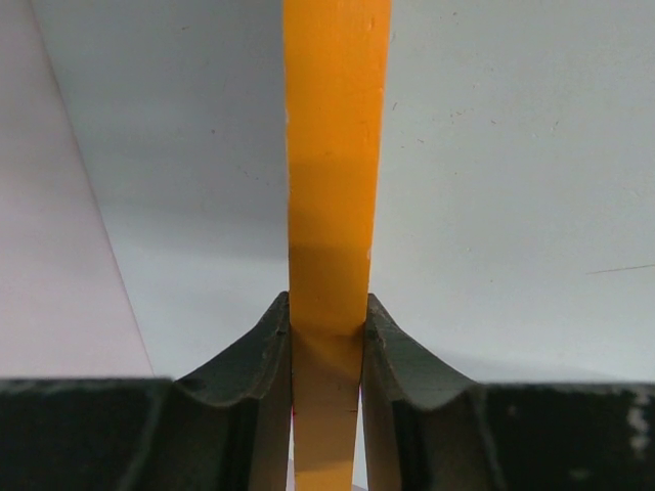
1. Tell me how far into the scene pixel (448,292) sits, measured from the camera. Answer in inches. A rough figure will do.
17 inches.
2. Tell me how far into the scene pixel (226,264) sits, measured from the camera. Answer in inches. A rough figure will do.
23 inches.
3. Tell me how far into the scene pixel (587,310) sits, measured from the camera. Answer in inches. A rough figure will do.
15 inches.
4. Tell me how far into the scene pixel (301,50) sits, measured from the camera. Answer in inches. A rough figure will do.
3 inches.
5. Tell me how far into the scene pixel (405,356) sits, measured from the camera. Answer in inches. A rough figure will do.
4 inches.
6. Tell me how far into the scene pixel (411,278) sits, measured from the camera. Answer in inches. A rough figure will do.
18 inches.
